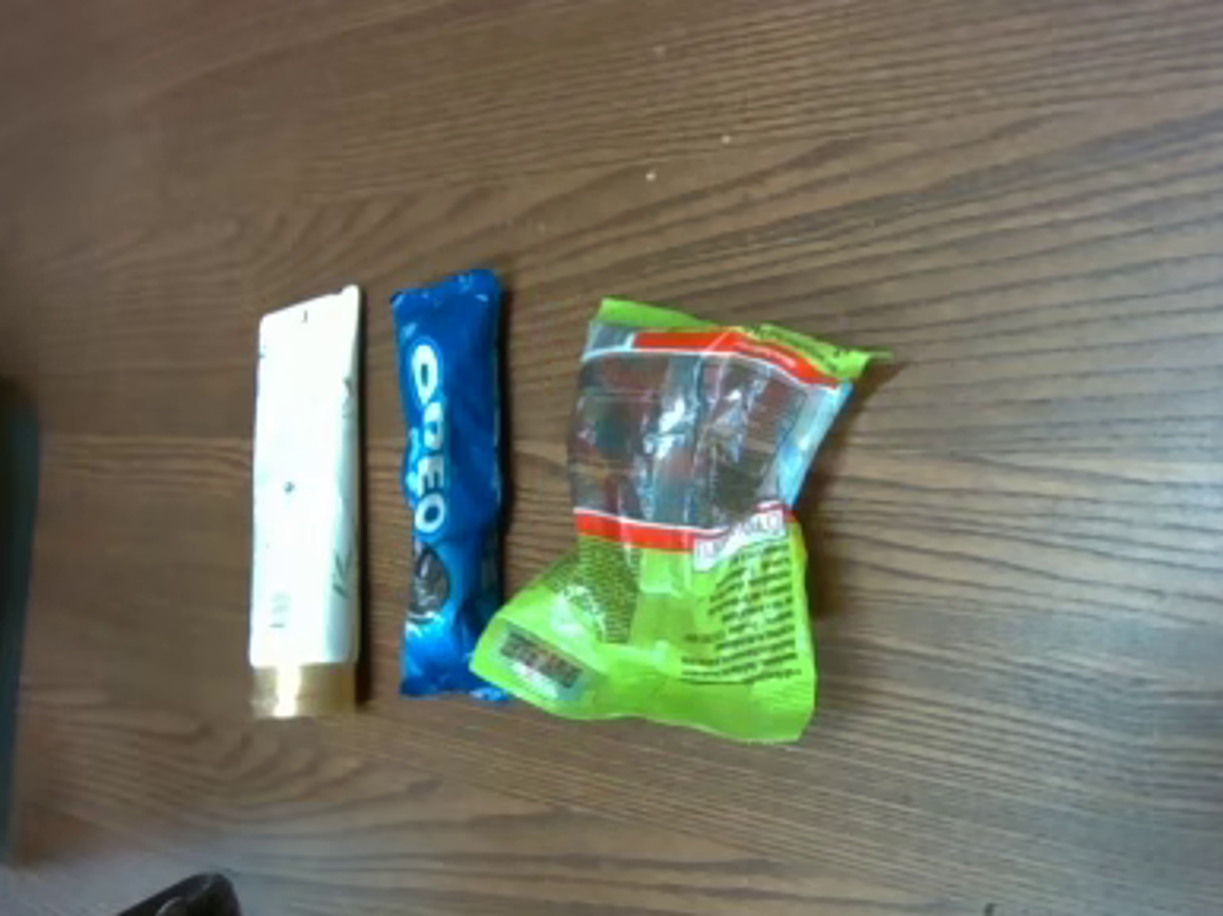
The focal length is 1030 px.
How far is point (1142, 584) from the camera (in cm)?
34.4
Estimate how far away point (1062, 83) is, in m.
0.356
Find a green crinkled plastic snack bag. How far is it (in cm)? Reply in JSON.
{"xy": [654, 629], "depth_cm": 38.5}
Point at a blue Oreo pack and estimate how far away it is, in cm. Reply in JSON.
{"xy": [448, 312], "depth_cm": 46.2}
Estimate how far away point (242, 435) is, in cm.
57.0
